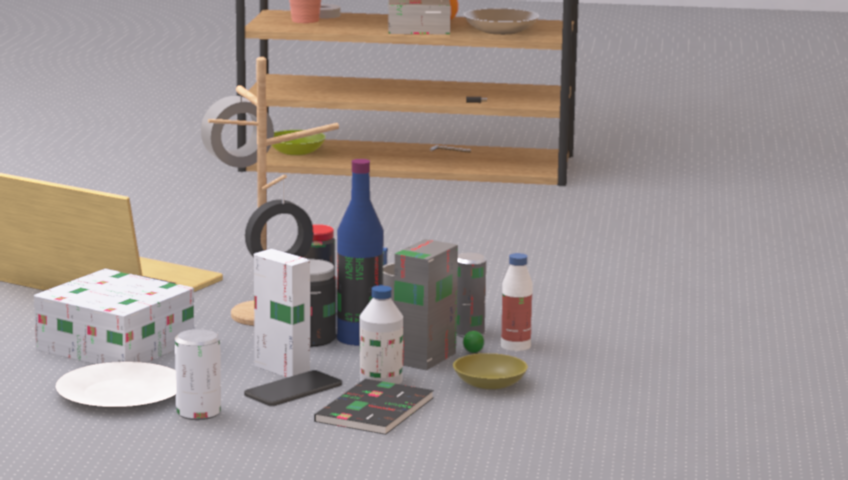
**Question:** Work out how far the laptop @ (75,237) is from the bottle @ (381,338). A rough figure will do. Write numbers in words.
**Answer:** Sixty-six centimetres.

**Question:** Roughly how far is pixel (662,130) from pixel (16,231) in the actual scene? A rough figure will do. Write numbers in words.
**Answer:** One hundred eighty-one centimetres.

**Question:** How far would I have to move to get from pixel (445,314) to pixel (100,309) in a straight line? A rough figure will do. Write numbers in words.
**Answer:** Fifty-four centimetres.

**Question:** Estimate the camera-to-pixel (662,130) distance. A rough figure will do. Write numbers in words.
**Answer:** Five hundred two centimetres.

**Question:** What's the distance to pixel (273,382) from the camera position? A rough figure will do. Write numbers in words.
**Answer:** Three hundred thirty-three centimetres.

